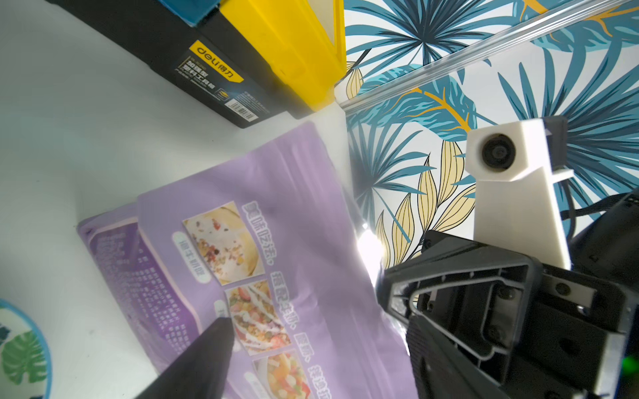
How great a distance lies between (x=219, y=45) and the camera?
206 mm

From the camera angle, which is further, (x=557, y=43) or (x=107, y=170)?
(x=557, y=43)

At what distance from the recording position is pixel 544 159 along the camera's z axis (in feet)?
0.42

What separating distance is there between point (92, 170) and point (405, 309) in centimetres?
26.5

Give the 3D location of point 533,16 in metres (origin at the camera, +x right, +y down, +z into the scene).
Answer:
(0.513, -0.408, 0.532)

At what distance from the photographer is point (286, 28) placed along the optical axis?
0.20m

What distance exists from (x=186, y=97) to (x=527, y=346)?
1.229 ft

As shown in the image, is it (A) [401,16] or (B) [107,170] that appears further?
(A) [401,16]

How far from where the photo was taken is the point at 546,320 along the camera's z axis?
0.384ft

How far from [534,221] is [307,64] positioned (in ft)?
0.73

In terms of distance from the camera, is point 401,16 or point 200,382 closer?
point 200,382

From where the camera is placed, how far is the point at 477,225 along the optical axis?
0.517 ft

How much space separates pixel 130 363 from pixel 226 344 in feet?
0.60

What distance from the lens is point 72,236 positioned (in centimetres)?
17.7

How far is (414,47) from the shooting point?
588 millimetres

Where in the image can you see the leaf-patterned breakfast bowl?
[21,356]

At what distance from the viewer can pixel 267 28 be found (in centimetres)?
18.6

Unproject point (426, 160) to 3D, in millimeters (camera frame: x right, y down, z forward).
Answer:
(314, -105, 650)
